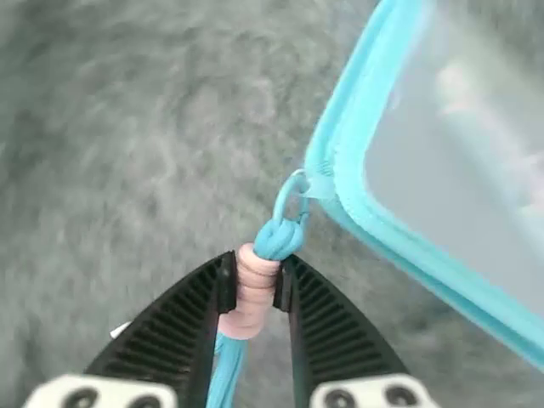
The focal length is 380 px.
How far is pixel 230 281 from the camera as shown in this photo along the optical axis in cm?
11.6

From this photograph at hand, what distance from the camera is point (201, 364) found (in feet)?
0.283

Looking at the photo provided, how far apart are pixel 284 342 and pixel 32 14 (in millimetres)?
222

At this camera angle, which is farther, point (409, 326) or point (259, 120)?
point (409, 326)

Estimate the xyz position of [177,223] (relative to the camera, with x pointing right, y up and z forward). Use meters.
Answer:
(-0.058, -0.011, 0.214)

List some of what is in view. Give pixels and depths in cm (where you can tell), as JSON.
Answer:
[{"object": "pouch", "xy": [357, 144]}, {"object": "pink bead", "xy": [256, 291], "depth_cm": 12.6}]

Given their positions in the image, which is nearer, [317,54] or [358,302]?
[317,54]

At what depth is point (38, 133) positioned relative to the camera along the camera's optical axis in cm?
19.7

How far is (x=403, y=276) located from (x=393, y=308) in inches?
0.86

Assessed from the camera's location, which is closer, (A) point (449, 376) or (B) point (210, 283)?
(B) point (210, 283)

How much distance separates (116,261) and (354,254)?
13.7 cm

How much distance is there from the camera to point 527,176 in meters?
0.235

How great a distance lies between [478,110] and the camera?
0.224 meters

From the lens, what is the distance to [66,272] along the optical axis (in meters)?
0.212

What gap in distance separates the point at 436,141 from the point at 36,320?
249mm

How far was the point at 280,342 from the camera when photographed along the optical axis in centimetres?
23.4

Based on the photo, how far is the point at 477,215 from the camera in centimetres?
23.5

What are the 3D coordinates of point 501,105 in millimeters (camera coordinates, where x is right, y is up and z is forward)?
(129, 58, 225)
